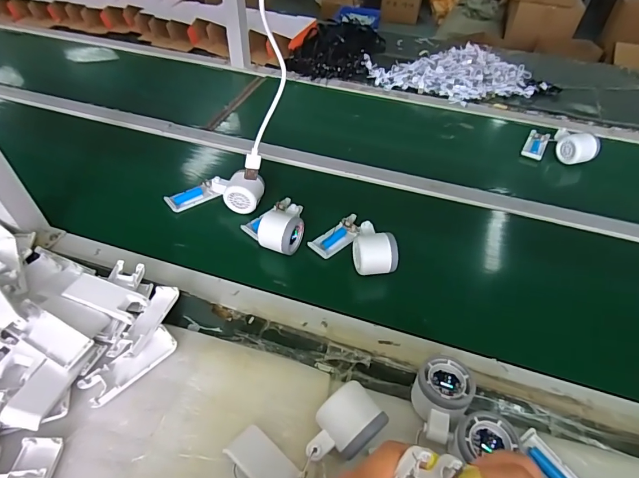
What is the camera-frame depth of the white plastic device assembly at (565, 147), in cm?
81.2
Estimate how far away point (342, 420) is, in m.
0.37
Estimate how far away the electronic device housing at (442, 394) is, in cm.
42.6
